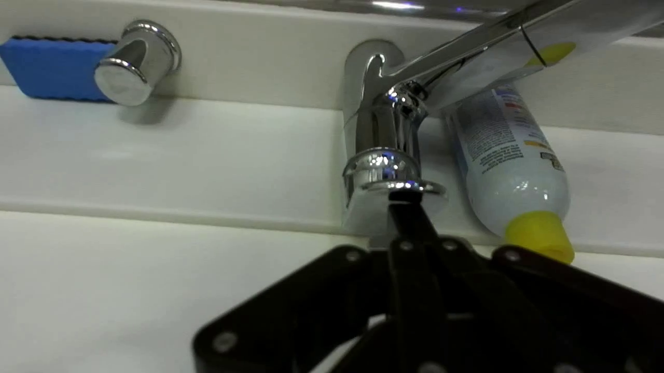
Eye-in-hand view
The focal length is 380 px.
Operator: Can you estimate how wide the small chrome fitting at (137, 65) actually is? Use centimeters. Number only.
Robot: 4.5
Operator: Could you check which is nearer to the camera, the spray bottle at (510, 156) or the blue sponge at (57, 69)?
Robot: spray bottle
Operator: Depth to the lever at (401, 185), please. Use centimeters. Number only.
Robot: 22.1
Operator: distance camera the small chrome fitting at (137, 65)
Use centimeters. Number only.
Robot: 31.0
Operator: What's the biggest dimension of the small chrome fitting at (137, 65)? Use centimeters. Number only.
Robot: 8.2
